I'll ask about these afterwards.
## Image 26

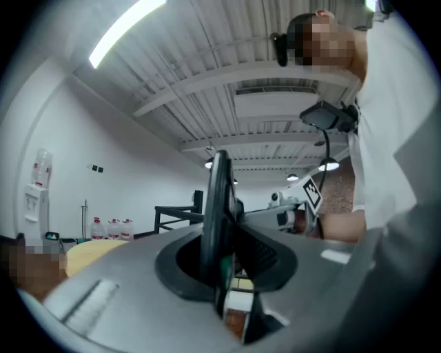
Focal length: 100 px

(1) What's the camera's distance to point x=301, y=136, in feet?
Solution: Its depth is about 7.4ft.
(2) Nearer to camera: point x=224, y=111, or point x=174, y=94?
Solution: Point x=174, y=94 is closer.
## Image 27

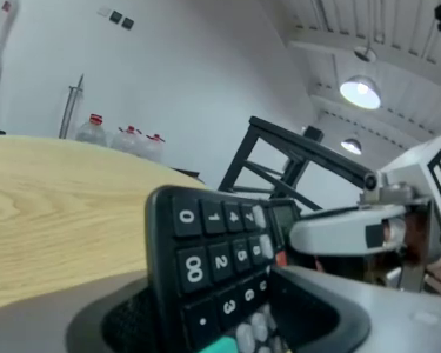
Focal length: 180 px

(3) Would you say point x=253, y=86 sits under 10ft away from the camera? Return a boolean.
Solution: true
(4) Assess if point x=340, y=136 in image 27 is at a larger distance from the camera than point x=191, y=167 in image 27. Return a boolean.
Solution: true
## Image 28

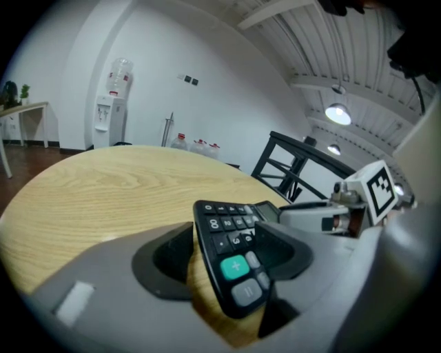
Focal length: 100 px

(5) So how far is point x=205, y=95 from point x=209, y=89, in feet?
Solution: 0.4ft or so.
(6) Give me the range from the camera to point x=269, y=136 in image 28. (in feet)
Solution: About 7.9ft.
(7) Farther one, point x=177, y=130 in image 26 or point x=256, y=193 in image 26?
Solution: Point x=256, y=193 in image 26, I'd say.
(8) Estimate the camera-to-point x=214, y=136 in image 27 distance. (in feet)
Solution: 7.8ft, roughly.
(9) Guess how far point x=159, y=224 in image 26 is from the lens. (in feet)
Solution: The depth is 3.5ft.
